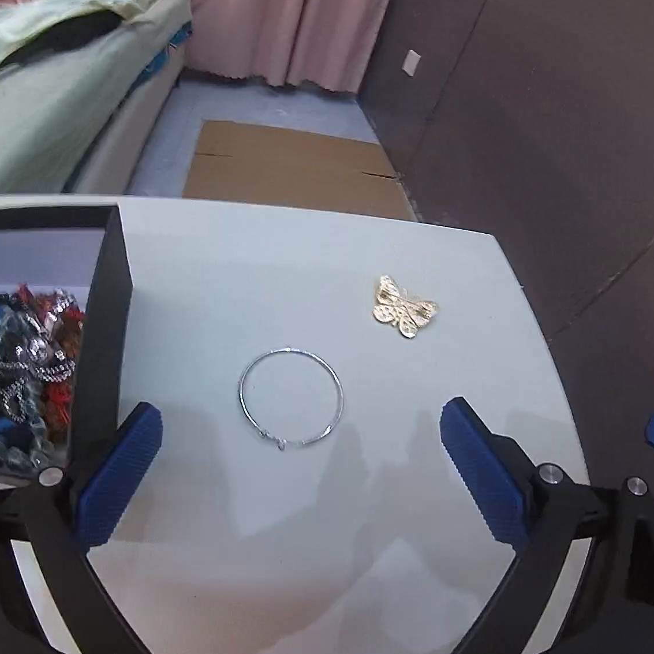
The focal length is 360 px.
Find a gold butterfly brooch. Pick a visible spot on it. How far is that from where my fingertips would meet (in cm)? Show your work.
Where the fingertips would meet: at (301, 393), depth ≈ 13.1 cm
Gold butterfly brooch: at (404, 307), depth ≈ 21.0 cm
Forward = object depth - fingertip depth = 21.0 - 13.1 = 7.9 cm
Right of the fingertips ≈ 6.3 cm
Down from the fingertips ≈ -3.0 cm
Distance = √(forward² + right² + down²) = √(7.9² + 6.3² + (-3.0)²) = 10.5 cm
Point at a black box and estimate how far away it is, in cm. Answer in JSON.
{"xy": [112, 309], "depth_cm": 13.6}
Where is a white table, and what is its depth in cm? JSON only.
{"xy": [245, 280], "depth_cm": 20.2}
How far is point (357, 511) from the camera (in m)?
0.14
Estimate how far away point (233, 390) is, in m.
0.16
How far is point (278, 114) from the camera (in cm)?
126.7
